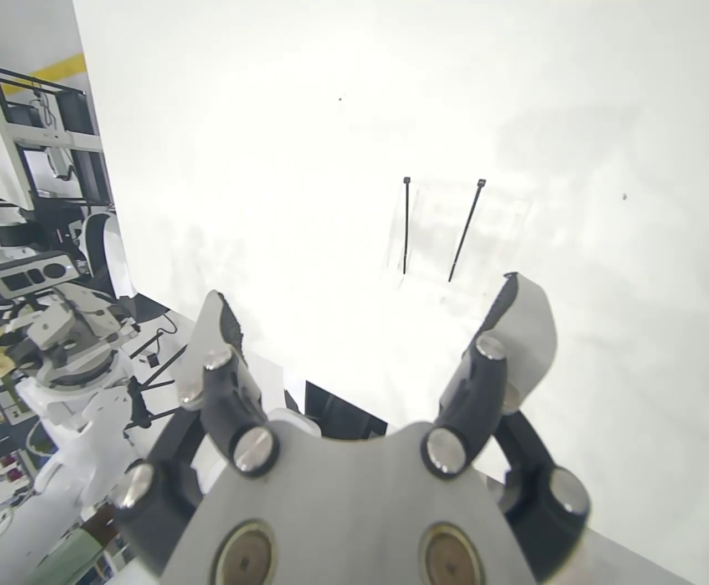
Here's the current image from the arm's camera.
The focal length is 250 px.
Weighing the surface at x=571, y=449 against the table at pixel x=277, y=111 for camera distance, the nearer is the surface at x=571, y=449.
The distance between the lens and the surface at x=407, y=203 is 22.0 cm.
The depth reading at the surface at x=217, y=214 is 37.2 cm.
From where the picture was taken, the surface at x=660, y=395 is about 18.5 cm away.
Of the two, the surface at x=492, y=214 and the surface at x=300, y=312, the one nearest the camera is the surface at x=492, y=214.
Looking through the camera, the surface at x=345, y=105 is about 23.6 cm away.
